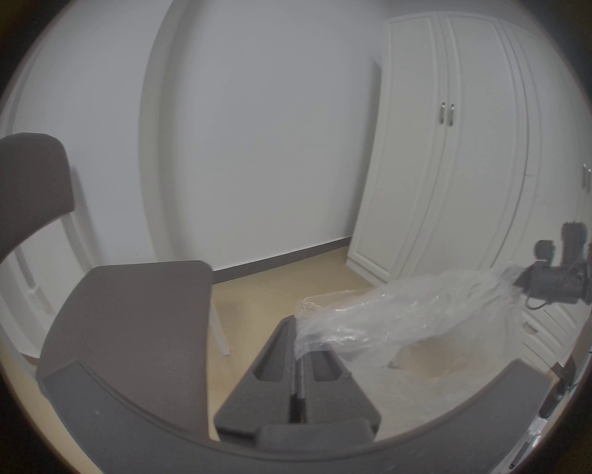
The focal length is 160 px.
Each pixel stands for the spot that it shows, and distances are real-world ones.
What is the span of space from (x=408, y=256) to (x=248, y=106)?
1.081 m

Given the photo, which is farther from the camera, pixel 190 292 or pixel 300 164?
pixel 300 164

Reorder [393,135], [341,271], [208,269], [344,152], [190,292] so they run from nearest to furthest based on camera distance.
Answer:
[190,292]
[208,269]
[393,135]
[344,152]
[341,271]

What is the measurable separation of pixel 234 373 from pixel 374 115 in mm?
1687

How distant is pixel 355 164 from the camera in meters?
1.060

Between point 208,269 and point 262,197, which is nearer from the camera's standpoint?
point 208,269

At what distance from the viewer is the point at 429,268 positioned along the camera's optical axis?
2.186 feet

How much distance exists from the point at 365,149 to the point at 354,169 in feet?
0.628

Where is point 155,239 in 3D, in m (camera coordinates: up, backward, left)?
(-0.007, -0.392, 0.428)

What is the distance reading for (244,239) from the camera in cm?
85.2

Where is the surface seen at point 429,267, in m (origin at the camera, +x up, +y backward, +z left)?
(-0.154, -0.663, -0.690)

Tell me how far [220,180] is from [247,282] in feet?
1.913

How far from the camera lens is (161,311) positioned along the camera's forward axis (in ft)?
0.654

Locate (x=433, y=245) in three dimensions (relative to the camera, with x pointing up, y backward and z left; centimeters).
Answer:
(-4.0, -63.6, -68.4)

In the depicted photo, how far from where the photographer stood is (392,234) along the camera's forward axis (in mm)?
826

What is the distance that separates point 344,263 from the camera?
120.9 centimetres

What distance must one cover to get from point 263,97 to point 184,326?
2.802 feet

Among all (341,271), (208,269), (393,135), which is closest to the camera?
(208,269)

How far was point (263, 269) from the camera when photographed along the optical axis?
3.334ft

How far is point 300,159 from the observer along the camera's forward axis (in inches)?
32.30

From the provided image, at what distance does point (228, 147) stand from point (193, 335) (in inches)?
27.26

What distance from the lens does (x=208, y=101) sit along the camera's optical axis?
46.8 cm
